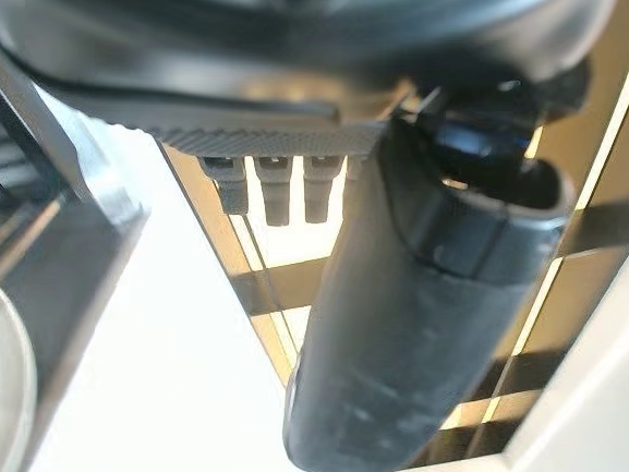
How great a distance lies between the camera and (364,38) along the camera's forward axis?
4.5 centimetres

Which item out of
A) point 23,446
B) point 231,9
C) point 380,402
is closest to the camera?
point 231,9

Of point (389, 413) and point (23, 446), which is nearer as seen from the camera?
point (389, 413)

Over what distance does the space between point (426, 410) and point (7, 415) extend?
0.778 ft

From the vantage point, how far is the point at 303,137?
75 millimetres

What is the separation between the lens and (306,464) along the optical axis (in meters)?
0.083

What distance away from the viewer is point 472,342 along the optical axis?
50 mm

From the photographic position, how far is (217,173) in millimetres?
127

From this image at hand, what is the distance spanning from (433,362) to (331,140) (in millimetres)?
50

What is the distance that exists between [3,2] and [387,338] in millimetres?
71

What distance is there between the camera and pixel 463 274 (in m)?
0.045

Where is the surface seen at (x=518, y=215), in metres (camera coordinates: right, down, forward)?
(0.025, -0.003, 0.041)

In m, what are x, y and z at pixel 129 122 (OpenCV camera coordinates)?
(-0.035, -0.021, 0.064)

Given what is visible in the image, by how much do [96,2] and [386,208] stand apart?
0.045 meters

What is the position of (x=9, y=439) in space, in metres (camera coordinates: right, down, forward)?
(-0.166, 0.111, 0.176)

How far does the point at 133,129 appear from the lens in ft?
0.220

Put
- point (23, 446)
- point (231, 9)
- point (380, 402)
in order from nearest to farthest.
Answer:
point (231, 9)
point (380, 402)
point (23, 446)

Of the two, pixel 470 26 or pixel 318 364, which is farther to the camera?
pixel 318 364

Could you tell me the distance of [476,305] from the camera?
0.047 meters

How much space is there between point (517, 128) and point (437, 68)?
0.015m

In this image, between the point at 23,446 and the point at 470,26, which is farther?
the point at 23,446

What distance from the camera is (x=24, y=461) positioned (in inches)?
7.04
